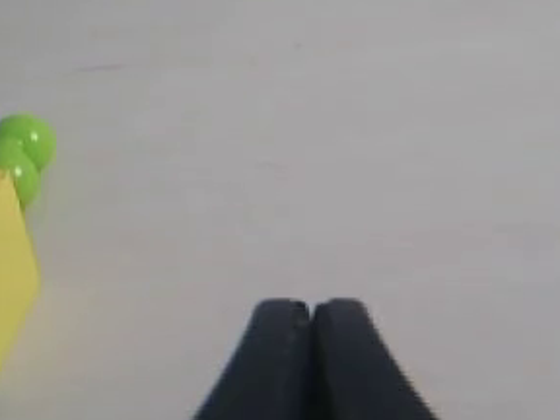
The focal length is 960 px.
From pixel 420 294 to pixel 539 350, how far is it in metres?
0.051

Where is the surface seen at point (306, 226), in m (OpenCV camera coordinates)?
(0.012, 0.007, 0.421)

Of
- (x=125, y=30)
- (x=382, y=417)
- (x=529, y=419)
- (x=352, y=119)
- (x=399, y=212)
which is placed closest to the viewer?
(x=382, y=417)

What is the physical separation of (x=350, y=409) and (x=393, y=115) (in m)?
0.405

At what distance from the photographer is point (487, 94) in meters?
0.496

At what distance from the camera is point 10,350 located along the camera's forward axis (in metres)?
0.376

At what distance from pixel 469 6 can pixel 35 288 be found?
32.1 centimetres

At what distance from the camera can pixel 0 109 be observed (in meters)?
0.526

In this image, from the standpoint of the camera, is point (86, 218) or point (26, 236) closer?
point (26, 236)

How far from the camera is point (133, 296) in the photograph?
39.5cm

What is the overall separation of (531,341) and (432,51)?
0.740 feet

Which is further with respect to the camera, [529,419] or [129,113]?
[129,113]

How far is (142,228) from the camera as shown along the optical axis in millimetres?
430

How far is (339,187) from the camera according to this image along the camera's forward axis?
1.447 feet

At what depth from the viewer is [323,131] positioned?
1.576 feet

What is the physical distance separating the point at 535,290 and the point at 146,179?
0.188 meters

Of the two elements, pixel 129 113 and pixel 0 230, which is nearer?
pixel 0 230

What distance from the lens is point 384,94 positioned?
50.4cm

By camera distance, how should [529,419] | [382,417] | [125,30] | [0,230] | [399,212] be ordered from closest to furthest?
[382,417] < [529,419] < [0,230] < [399,212] < [125,30]

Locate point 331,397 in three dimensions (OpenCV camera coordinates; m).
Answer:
(0.005, 0.017, 0.093)

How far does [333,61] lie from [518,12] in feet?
0.398

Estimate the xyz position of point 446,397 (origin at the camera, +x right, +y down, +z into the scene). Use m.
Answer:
(0.058, 0.064, 0.341)

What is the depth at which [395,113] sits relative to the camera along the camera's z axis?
1.600 ft
